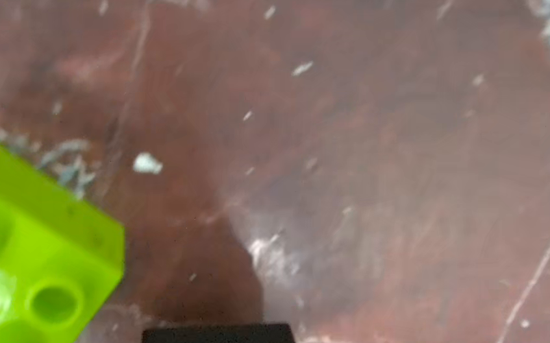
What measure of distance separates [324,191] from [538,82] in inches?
2.28

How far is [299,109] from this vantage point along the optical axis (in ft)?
0.317

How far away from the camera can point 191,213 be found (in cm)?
9.6

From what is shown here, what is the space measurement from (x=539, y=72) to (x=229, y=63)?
0.076 m

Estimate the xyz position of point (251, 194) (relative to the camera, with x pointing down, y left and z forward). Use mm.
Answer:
(5, 6, 99)

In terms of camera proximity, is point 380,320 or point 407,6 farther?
point 380,320

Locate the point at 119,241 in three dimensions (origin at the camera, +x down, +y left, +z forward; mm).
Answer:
(13, 32, 85)

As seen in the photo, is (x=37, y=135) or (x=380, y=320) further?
(x=380, y=320)

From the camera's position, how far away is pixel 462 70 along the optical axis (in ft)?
0.350

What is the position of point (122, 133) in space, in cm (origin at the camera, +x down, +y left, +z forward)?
(-0.7, 3.2, 8.6)

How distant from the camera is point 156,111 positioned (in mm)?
87

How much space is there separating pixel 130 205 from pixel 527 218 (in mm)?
104

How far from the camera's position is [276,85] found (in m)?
0.093

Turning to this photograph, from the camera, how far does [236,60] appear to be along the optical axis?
0.292 feet

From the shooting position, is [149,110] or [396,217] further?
[396,217]

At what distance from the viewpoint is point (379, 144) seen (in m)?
0.106

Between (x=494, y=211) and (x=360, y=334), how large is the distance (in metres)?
0.046

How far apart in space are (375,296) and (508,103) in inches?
2.17

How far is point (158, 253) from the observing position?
0.097 m

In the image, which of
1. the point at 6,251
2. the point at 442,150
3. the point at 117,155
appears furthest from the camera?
the point at 442,150

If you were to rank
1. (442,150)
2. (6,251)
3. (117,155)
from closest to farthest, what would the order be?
1. (6,251)
2. (117,155)
3. (442,150)

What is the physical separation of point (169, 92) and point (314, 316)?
66 millimetres

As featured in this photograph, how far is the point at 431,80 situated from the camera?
105 millimetres
